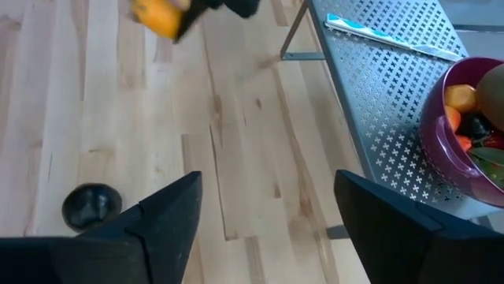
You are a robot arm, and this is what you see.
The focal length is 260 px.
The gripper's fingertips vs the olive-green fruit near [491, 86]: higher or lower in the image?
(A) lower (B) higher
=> (A)
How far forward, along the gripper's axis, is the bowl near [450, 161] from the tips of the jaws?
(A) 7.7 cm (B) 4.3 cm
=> (A)
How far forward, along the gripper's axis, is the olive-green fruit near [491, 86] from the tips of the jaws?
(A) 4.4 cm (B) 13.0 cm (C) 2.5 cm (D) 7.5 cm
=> (B)
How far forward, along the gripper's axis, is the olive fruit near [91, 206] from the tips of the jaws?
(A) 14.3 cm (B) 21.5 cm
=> (A)
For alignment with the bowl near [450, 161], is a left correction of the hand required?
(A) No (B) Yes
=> (A)
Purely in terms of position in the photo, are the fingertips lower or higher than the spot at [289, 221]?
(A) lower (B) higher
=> (B)
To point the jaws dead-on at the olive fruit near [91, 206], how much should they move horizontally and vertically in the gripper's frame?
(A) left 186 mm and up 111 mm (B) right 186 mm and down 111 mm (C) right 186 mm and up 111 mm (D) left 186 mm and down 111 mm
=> (D)
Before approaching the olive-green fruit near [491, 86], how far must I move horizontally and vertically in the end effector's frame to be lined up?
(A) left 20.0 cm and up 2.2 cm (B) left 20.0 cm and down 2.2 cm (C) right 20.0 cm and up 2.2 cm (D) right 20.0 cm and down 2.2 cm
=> (C)
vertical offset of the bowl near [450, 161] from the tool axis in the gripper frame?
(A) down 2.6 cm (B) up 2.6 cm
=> (A)
